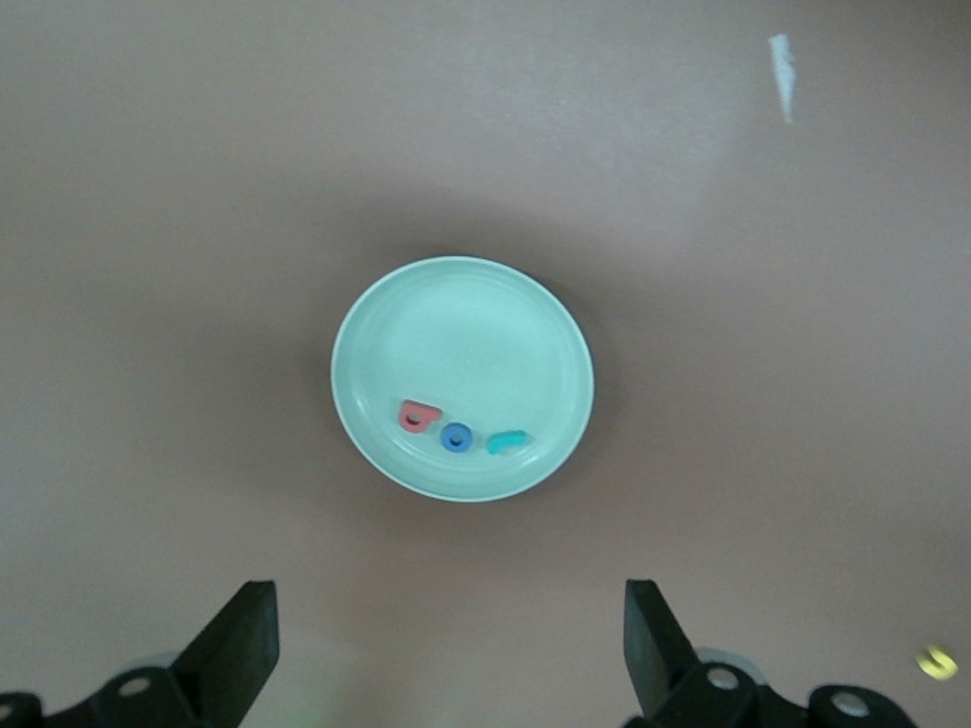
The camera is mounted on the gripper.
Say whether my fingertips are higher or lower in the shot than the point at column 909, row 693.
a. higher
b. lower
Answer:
a
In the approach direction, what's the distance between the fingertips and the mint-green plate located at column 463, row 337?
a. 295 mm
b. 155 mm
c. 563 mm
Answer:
a
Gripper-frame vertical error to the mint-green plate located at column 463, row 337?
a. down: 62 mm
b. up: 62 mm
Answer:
b
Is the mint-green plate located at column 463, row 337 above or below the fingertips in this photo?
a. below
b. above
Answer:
b
